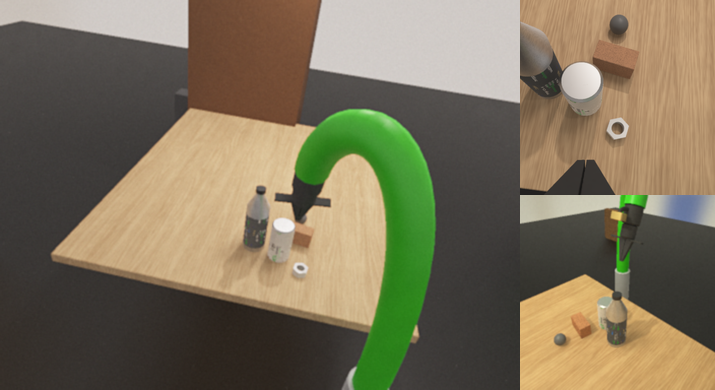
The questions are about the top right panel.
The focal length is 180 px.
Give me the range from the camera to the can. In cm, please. 26.9 cm
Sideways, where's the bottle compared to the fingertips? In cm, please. left by 8.1 cm
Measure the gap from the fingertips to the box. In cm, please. 26.2 cm
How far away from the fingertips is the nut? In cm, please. 23.1 cm
